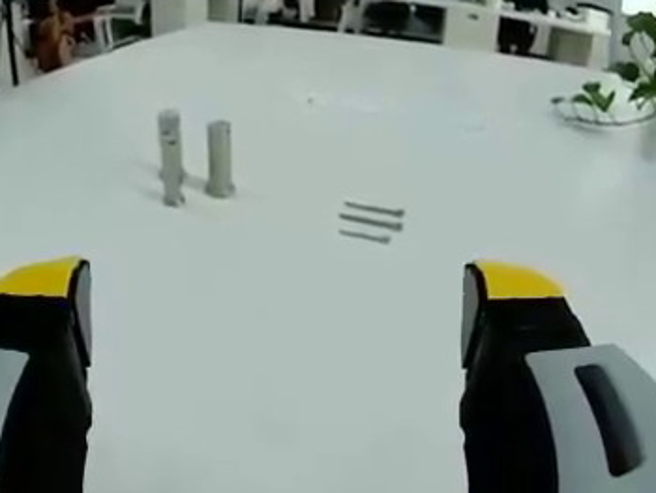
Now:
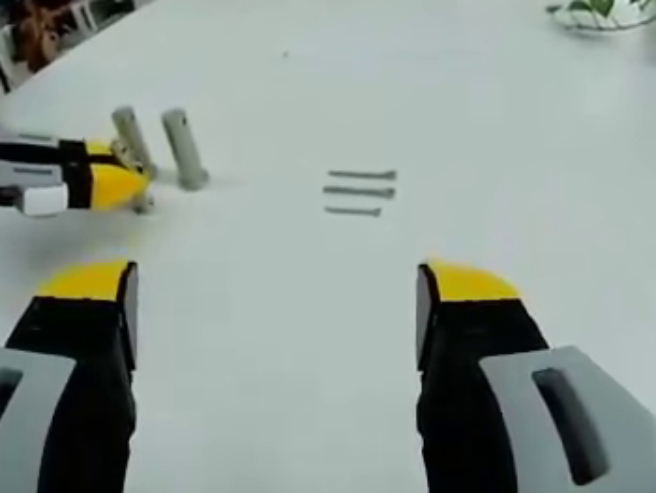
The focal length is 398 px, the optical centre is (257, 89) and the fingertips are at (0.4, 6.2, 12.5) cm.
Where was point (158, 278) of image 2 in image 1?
[179, 267]
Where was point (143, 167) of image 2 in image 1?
[180, 167]
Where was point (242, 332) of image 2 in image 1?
[258, 323]
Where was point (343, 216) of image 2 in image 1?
[355, 240]
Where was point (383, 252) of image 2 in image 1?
[391, 275]
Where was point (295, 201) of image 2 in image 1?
[311, 221]
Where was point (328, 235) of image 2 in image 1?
[341, 255]
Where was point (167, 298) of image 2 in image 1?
[186, 287]
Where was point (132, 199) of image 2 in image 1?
[164, 195]
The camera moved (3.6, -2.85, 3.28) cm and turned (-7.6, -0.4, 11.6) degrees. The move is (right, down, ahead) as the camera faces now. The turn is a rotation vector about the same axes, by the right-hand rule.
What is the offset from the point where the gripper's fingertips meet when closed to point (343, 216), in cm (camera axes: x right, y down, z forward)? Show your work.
Match in image 1: (355, 240)
Lens distortion: noticeable, but triangulation still works here
With the camera's turn undone = (355, 240) rotated by (7.6, 0.4, -11.6) degrees = (376, 161)
Parallax in y = 161 - 216 = -55 px
Pixels from centre = 161 - 89 = 72 px
Depth = (focal length · move down - pixels from centre · move ahead) / parallax = (398 · (-2.85) - 72 · 3.28) / (-55) = (-1134.3 - 236.16) / (-55) = -1370.46 / (-55) = 24.9 cm
Right of the camera ≈ 5.6 cm
Down from the camera ≈ 8.4 cm
Offset = (right, down, depth) - fingertips = (5.6, 8.4, 24.9) - (0.4, 6.2, 12.5) = (5.2, 2.2, 12.4) cm
Would the fingertips close on that exact spot? no
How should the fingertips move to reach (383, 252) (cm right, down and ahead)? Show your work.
Match in image 1: (391, 275)
Lens distortion: noticeable, but triangulation still works here
With the camera's turn undone = (391, 275) rotated by (7.6, 0.4, -11.6) degrees = (416, 186)
Parallax in y = 186 - 252 = -66 px
Pixels from centre = 186 - 89 = 97 px
Depth = (focal length · move down - pixels from centre · move ahead) / parallax = (398 · (-2.85) - 97 · 3.28) / (-66) = (-1134.3 - 318.16) / (-66) = -1452.46 / (-66) = 22.0 cm
Right of the camera ≈ 7.7 cm
Down from the camera ≈ 9.9 cm
Offset = (right, down, depth) - fingertips = (7.7, 9.9, 22.0) - (0.4, 6.2, 12.5) = (7.3, 3.7, 9.5) cm
Would the fingertips close on that exact spot? no
